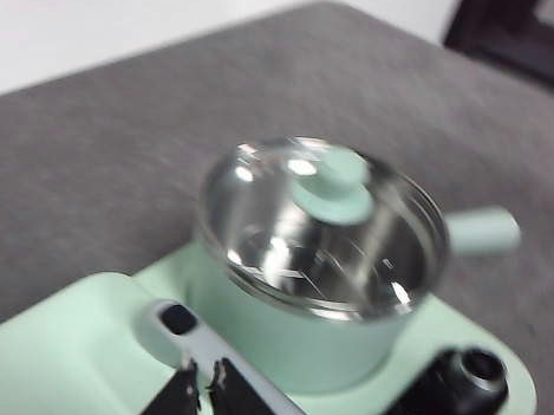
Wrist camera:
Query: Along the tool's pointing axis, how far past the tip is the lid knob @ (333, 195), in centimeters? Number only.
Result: 20
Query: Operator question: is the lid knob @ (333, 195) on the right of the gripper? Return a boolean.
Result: True
